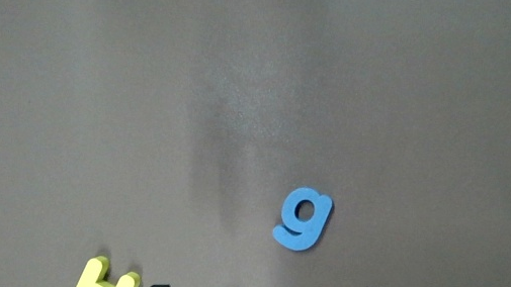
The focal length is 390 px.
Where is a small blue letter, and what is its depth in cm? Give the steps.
Position in the image: (300, 234)
Opposite edges: (289, 248), (314, 190)
Apparent size = √((314 - 289)² + (248 - 190)²) = 63 px
Physical size ≈ 3.3 cm
Depth = focal length · physical size / apparent size = 390 · 3.3 / 63 = 20.4 cm
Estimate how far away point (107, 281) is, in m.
0.217
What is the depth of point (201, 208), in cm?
21.5
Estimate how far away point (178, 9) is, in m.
0.226
